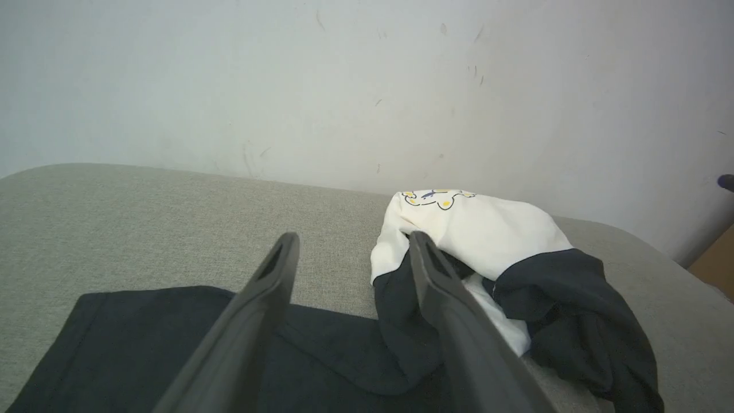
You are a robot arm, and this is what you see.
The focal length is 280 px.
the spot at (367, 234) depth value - 33.0 cm.
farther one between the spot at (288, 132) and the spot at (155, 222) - The spot at (288, 132).
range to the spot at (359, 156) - 56.5 cm.
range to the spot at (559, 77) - 51.4 cm.
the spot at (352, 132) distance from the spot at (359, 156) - 5.1 cm.
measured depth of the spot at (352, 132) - 53.8 cm.
